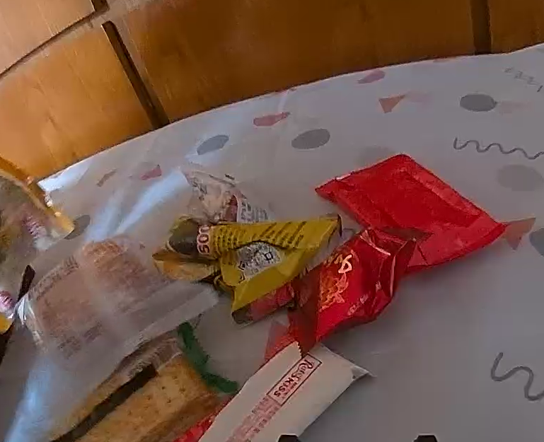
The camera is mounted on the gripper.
Q: What distance is the spot at pixel (2, 194) from the camera at?
A: about 22.7 cm
Q: What distance is the spot at pixel (225, 220) from the camera at?
A: about 24.2 cm
Q: What distance is the spot at pixel (502, 276) from the camera at?
A: about 18.4 cm
Q: What distance is the spot at pixel (455, 141) from the camera at?
A: about 28.5 cm
Q: What distance is the spot at pixel (305, 329) from the camera at?
A: about 17.9 cm
Q: What distance is the spot at pixel (311, 141) from the camera at?
A: about 33.8 cm
Q: Please report the distance between the lens and the spot at pixel (145, 321).
A: about 19.0 cm
Q: what's the real distance the spot at pixel (145, 321) to the spot at pixel (305, 329)
A: about 7.4 cm
